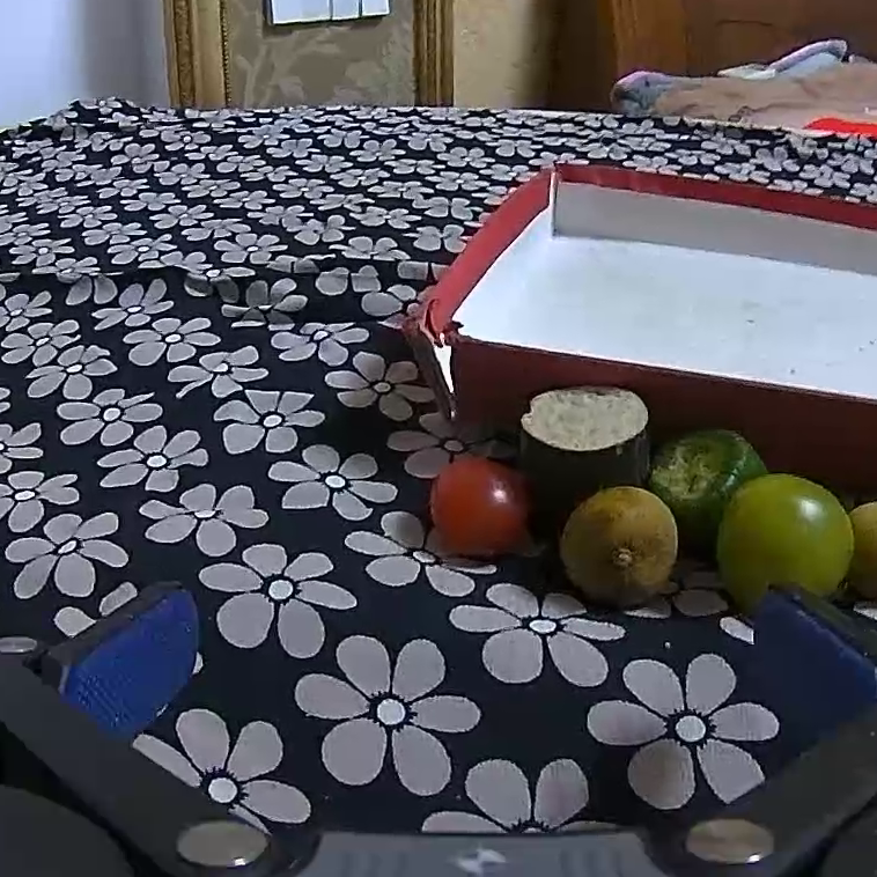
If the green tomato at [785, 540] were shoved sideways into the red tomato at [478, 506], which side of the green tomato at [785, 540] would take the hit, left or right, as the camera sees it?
Left

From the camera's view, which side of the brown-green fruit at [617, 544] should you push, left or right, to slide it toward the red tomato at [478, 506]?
Right

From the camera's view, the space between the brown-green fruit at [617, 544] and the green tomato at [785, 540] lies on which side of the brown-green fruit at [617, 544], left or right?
Right

